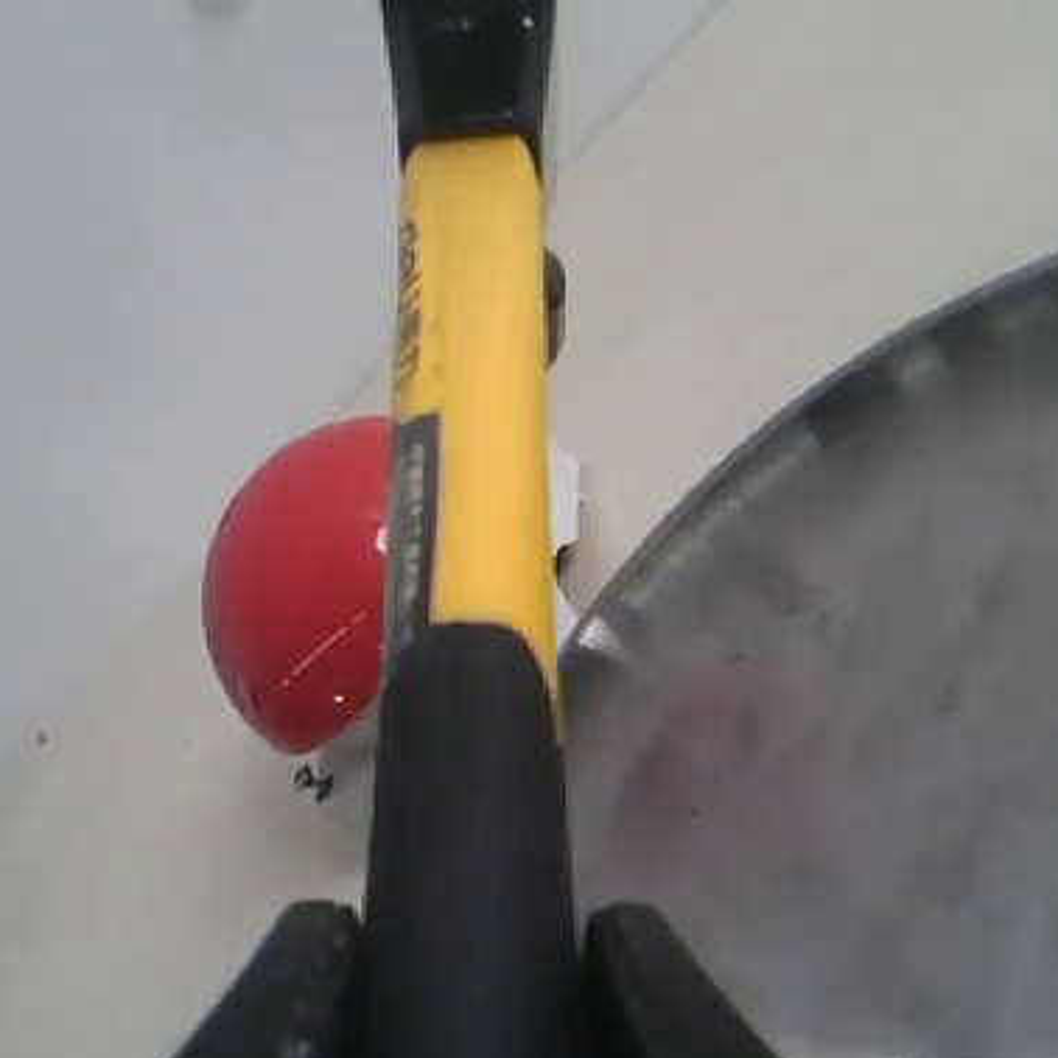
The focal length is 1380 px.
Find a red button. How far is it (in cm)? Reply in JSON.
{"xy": [295, 589], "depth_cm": 32.6}
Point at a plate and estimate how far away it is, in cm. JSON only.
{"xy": [1028, 703], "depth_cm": 21.6}
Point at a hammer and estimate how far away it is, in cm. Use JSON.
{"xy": [474, 421], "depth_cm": 12.7}
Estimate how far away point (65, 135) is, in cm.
47.6
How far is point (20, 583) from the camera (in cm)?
64.8
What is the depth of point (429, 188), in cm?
14.4
